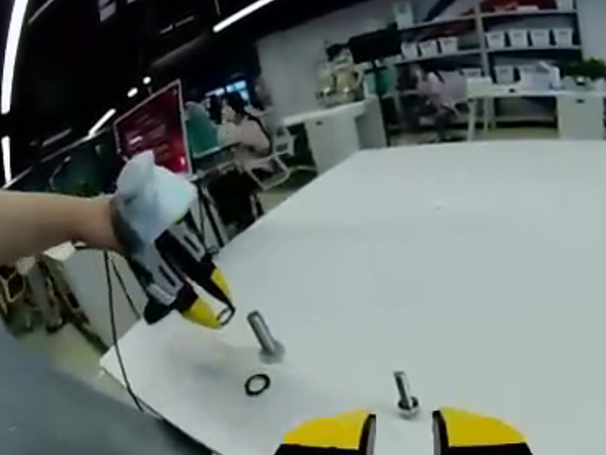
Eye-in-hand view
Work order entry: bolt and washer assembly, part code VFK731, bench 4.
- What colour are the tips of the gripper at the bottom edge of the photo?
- Yellow and black
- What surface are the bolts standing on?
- They are standing on a smooth white tabletop.
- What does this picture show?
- A person's arm with a hand-held gripper holds a small ring over a table with metal bolts and another ring on it, while people sit in the background of a large room.
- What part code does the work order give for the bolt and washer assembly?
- The work order gives the part code VFK731.
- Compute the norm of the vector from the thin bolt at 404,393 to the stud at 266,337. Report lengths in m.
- 0.203 meters
